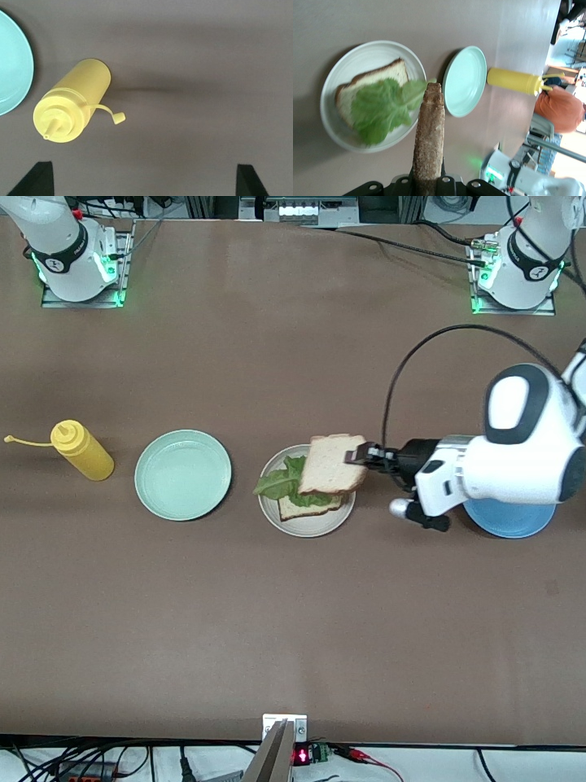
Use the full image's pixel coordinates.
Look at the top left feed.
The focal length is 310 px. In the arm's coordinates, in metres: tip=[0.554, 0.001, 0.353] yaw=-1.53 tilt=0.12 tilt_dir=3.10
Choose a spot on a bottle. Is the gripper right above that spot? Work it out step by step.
Bottle: at (74, 98)
Where the gripper would land: (161, 43)
Gap right in the image ≈ -0.102 m
Gap up in the image ≈ -0.037 m
Image right, in the arm's axes = (cos(yaw), sin(yaw)) = (cos(-1.53), sin(-1.53)) = (0.041, -0.999)
Image up, in the arm's axes = (-sin(yaw), cos(yaw)) = (0.999, 0.041)
Move = gap right · image right + gap up · image up = -0.102 · (0.041, -0.999) + (-0.037) · (0.999, 0.041) = (-0.041, 0.100) m
Target = tip + move = (0.554, 0.001) + (-0.041, 0.100) = (0.513, 0.101) m
Length of the move = √((-0.041)² + 0.100²) = 0.108 m
Lined up (within 0.02 m)? 0.108 ≥ 0.02, so no
